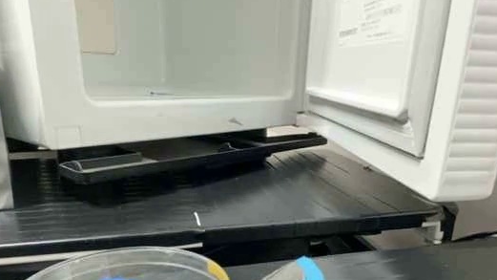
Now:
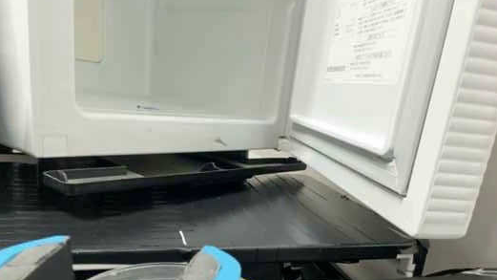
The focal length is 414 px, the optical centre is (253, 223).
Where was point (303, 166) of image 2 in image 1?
[324, 141]
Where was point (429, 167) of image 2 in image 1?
[446, 124]
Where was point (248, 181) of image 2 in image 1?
[267, 159]
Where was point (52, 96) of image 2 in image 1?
[61, 87]
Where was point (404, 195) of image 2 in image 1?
[422, 157]
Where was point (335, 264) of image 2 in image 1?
[359, 236]
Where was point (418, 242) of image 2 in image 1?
[444, 208]
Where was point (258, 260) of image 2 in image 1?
[274, 236]
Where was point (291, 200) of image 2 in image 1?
[312, 176]
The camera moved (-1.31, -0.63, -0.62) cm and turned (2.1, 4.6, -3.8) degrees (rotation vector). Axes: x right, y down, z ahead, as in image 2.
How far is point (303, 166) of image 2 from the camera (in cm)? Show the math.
Match in image 1: (324, 141)
Lens distortion: small
With the camera's turn undone = (324, 141) rotated by (-2.1, -4.6, 3.8) degrees = (295, 161)
Shift in x = 295 - 303 = -8 px, too small to triangulate
Depth by eye ≈ 54.0 cm
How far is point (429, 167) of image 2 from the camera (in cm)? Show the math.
Match in image 1: (446, 124)
Lens distortion: small
With the camera's turn undone = (446, 124) rotated by (-2.1, -4.6, 3.8) degrees = (411, 154)
Shift in x = 411 - 429 = -18 px
Pixels from centre = 411 - 253 = 158 px
Depth = (focal length × move right - pixels from centre × move ahead) / shift = (414 × (-1.31) - 158 × (-0.62)) / (-18) = (-542.34 - (-97.96)) / (-18) = -444.38 / (-18) = 24.7 cm
